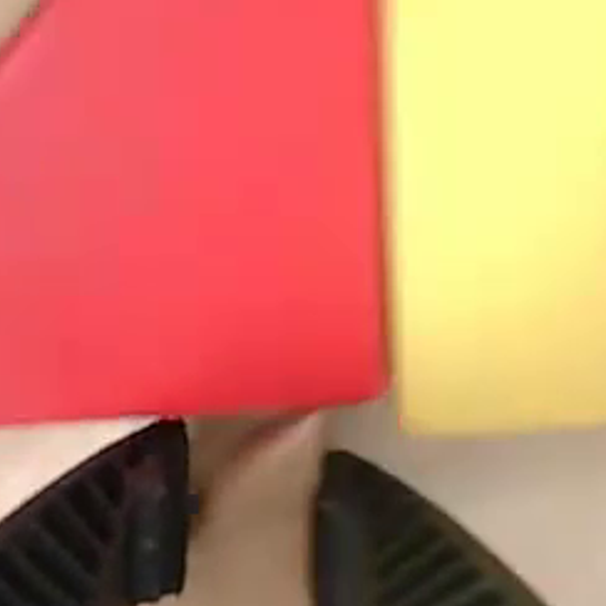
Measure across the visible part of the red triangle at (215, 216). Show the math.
Real size ≈ 4.9 cm
Opposite edges: (5, 47), (381, 349)
Size in pixels = √((381 - 5)² + (349 - 47)²) = 482 px
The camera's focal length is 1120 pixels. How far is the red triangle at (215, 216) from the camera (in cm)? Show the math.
Depth = focal length × real size / size in pixels = 1120 × 4.9 / 482 = 11.4 cm
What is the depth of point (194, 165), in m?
0.112
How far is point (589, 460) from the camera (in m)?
0.126
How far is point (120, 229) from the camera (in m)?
0.115
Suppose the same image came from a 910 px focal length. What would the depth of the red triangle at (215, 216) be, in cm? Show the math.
Depth = focal length × real size / size in pixels = 910 × 4.9 / 482 = 9.3 cm
